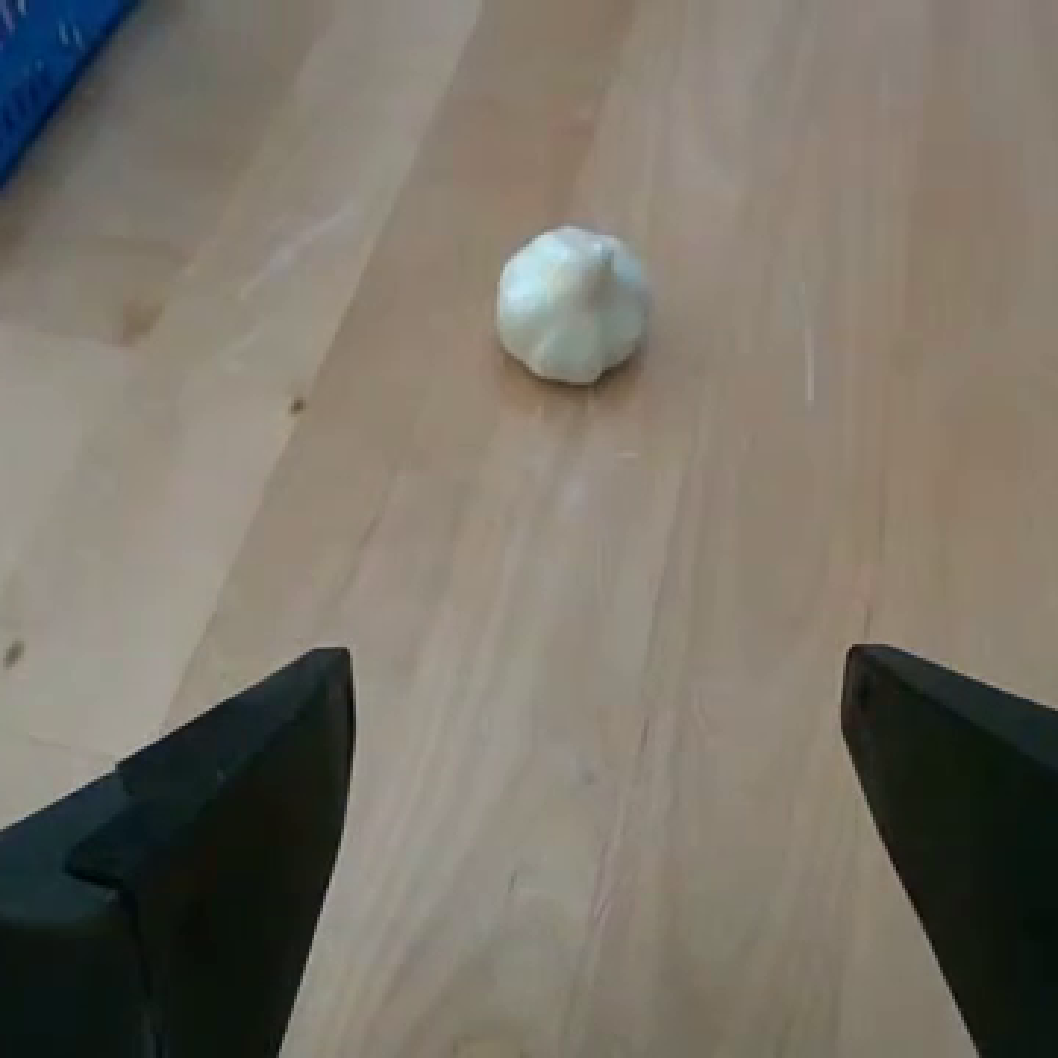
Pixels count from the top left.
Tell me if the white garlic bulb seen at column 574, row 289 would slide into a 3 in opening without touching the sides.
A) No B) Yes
B
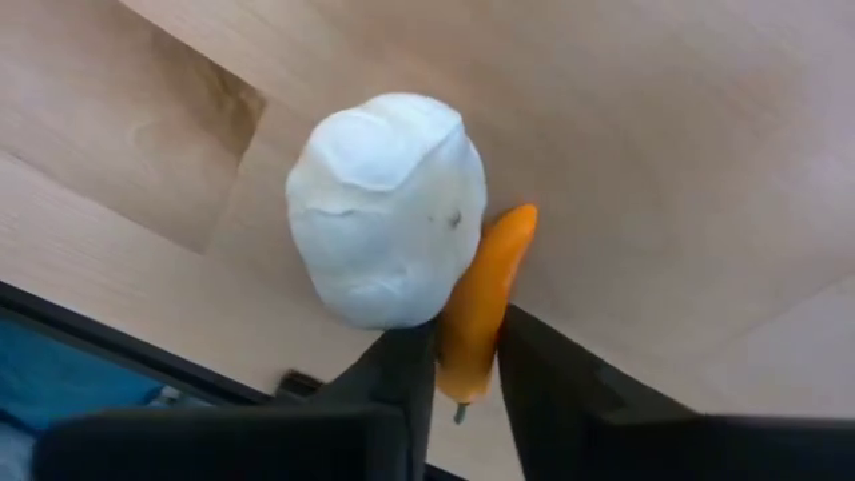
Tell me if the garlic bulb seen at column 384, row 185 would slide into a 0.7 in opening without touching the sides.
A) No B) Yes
A
